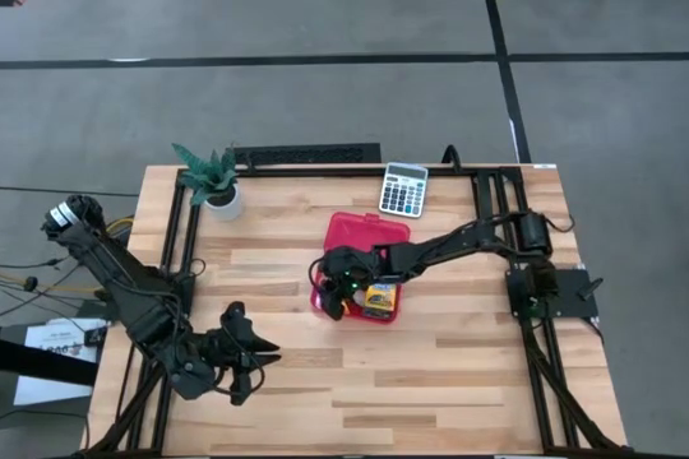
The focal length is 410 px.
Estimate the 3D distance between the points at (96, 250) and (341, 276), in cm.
46.4
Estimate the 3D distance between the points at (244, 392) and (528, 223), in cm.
55.6
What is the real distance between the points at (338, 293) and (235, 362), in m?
0.278
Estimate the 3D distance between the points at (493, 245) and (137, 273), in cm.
71.1
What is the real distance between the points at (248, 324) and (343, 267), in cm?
21.5
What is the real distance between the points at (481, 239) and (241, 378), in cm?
46.8
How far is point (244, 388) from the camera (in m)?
0.661
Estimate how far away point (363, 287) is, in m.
0.893
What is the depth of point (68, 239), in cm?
64.1
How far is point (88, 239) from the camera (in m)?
0.649
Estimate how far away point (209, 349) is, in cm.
68.1
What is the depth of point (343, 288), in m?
0.910
